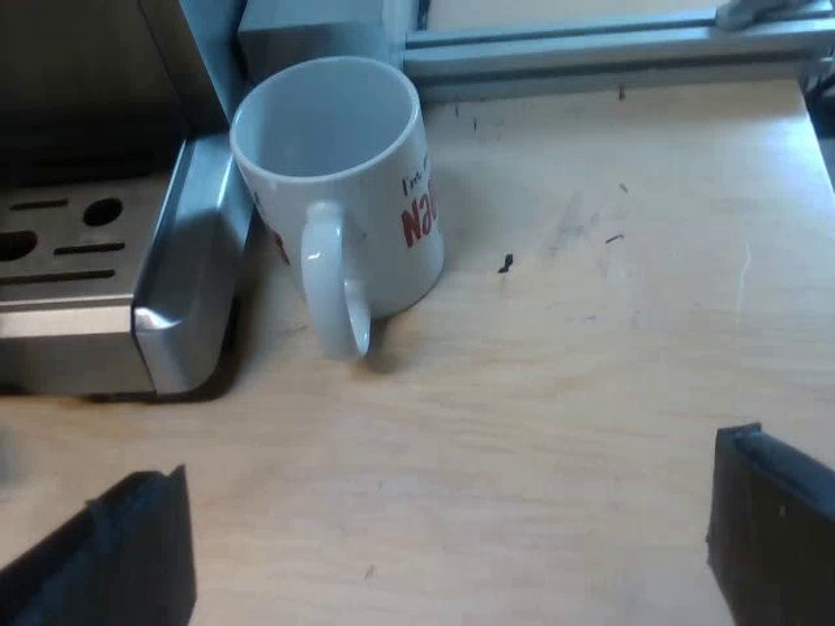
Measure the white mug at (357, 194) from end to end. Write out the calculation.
Real size ~ 12.1 cm
Edge pixels: (297, 66), (410, 306)
Size in pixels = sqrt((410 - 297)**2 + (306 - 66)**2) = 265 px
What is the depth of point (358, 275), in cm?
35.5
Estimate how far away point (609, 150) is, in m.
0.44
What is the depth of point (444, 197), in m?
0.43
